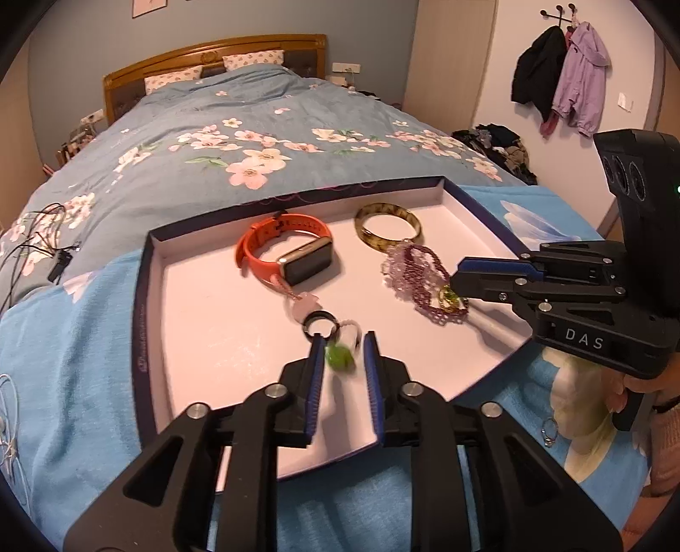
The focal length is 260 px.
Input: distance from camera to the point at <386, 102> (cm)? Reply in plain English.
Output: Approximately 212.2 cm.
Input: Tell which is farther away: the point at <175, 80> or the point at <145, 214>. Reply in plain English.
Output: It's the point at <175, 80>.
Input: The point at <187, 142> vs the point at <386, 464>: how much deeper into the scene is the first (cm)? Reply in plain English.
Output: Just about 34.4 cm.
